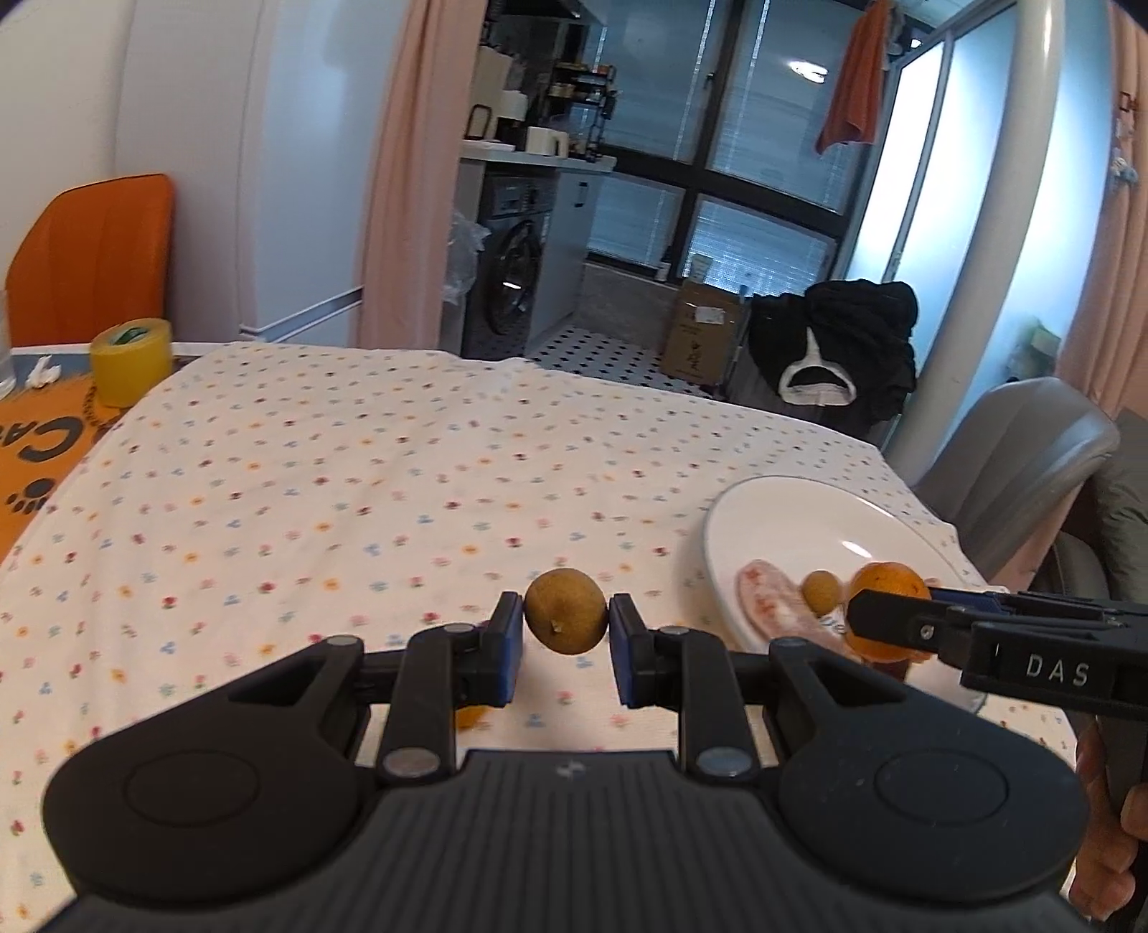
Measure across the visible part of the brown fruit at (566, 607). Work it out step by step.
Actual span ≈ 2.6 cm
Endpoints: (566, 568), (566, 655)
Span in pixels = 655 - 568 = 87 px
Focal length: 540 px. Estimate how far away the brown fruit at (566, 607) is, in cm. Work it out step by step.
Depth = focal length * actual span / span in pixels = 540 * 2.6 / 87 = 16.1 cm
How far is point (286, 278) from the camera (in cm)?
83.0
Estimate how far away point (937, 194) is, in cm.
123.4
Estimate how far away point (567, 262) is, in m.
2.377
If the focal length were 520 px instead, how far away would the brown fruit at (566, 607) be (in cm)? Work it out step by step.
Depth = focal length * actual span / span in pixels = 520 * 2.6 / 87 = 15.5 cm
